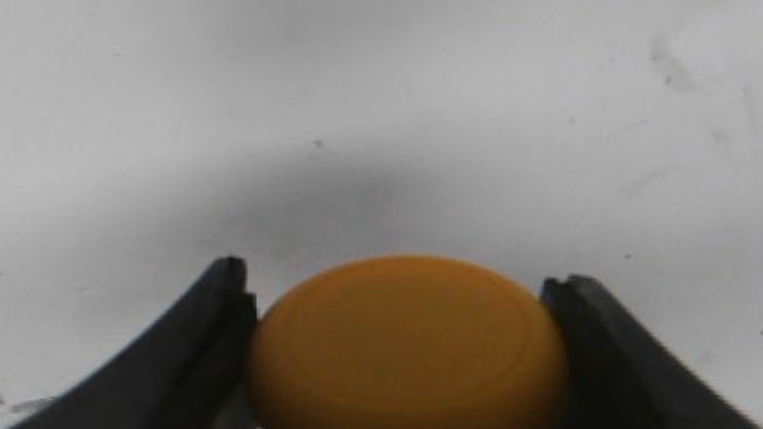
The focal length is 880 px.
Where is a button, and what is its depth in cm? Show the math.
Pixel: (406, 372)
Edge pixels: (248, 375), (566, 375)
Size in the image = 566 − 248 = 318 px
True size ≈ 3.6 cm
Depth = focal length × true size ÷ size in the image = 880 × 3.6 ÷ 318 = 10.0 cm
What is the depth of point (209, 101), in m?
0.217
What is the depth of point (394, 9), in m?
0.220
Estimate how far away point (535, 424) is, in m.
0.096
